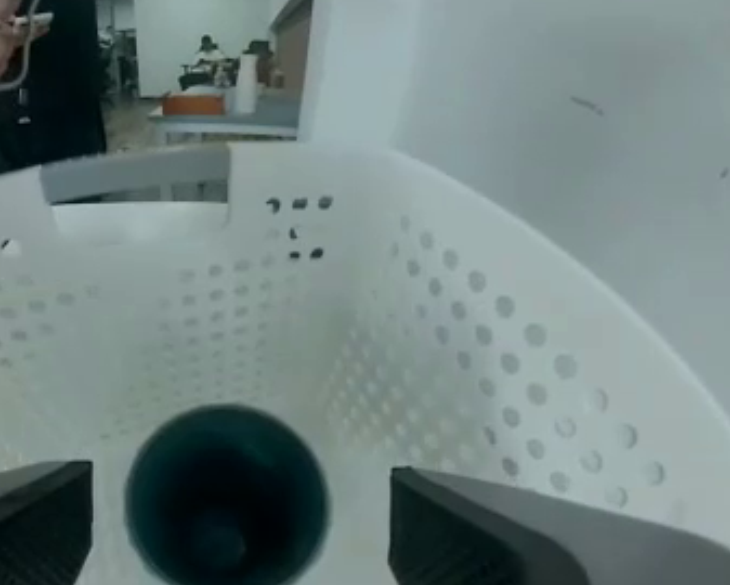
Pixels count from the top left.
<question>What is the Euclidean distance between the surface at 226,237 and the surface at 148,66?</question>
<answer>626.1 cm</answer>
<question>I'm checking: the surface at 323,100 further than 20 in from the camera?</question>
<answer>Yes</answer>
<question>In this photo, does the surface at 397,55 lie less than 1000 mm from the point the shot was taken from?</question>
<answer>Yes</answer>
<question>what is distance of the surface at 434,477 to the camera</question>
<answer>7.9 cm</answer>
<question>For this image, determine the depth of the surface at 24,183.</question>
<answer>7.9 cm</answer>
